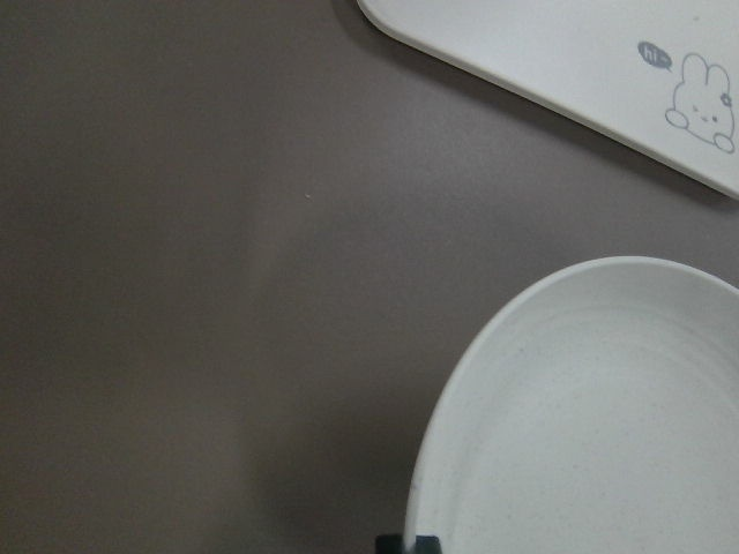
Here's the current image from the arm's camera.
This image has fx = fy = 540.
1. Find the depth of the surface at (139,483). In centimetres, please. Digits only.
21
2. Judging from the image, how far is the surface at (596,151) from the surface at (28,401)? In centimetres, please. Digits only.
31
3. Say how far the surface at (139,483) is from the surface at (597,53). In centimetres, please. Digits only.
33
4. Which of these is closer to the viewer: the surface at (597,53) or the surface at (28,401)?
surface at (28,401)
5. How far is the surface at (75,64) from me, looking through this camera? In centimetres, please. Digits only.
23
6. How far is the surface at (673,462) away from the surface at (136,60)? In centimetres, please. Digits only.
28
7. Is the surface at (596,151) nearer the camera than the surface at (136,60), or is it the reverse?
surface at (136,60)
